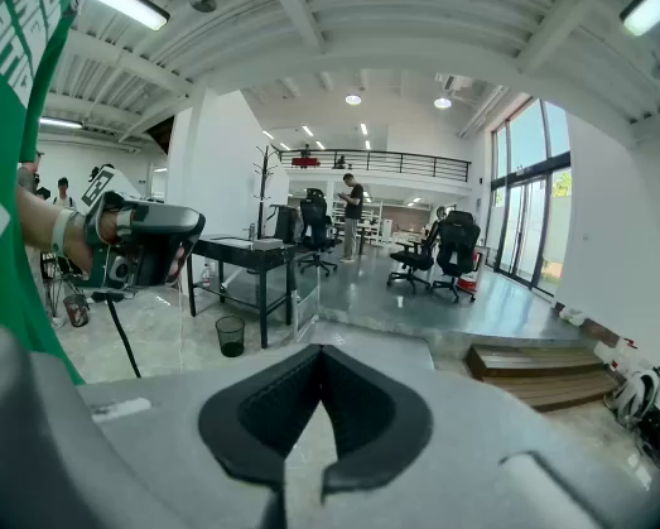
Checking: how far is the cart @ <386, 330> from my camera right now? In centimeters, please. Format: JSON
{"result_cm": 166.4}
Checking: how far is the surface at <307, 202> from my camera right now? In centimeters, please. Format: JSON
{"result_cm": 249.7}
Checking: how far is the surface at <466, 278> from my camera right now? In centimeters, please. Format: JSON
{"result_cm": 273.0}
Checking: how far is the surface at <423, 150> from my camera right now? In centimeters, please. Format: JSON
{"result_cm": 598.5}
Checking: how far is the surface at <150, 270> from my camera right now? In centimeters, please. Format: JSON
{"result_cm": 16.9}
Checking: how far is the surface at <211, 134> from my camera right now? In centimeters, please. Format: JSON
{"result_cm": 192.9}
